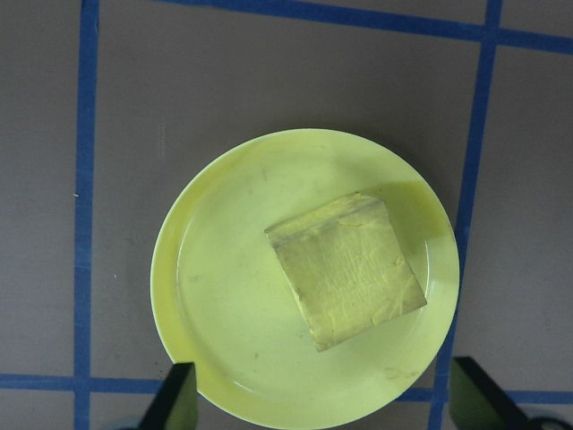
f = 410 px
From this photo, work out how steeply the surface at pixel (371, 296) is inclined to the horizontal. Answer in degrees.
3
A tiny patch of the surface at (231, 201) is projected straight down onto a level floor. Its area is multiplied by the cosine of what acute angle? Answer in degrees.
6
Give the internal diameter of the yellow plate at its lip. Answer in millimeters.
177
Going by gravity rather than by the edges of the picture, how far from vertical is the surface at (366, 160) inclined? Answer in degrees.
62
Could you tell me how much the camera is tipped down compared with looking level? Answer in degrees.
80
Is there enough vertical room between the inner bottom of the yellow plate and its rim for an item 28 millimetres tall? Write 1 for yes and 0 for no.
0
